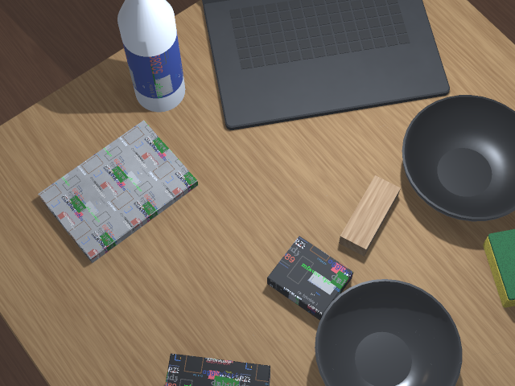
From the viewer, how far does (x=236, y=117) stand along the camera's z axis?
4.445ft

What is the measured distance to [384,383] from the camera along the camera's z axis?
119.6 cm

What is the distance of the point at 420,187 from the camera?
4.247 ft

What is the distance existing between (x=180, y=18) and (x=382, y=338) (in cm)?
59.5

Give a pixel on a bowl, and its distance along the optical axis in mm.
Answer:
(463,157), 1334 mm

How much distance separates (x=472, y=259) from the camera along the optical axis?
1.271 m

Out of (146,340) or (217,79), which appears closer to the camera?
(146,340)

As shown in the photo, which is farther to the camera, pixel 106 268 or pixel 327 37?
pixel 327 37

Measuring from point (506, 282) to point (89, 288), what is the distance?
0.564 m

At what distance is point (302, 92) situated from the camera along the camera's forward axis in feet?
4.501

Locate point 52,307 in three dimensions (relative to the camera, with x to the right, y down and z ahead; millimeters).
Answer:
(-279, 156, 1246)

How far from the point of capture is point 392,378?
1198 mm

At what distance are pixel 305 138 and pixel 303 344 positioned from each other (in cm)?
31.2

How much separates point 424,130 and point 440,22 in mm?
213

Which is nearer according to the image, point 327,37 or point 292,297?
point 292,297

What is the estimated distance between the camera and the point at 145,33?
1196mm

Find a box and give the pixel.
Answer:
(309, 277)

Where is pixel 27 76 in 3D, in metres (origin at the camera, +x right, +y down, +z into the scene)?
(-0.552, -0.279, 2.194)

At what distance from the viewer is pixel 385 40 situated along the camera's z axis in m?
1.410
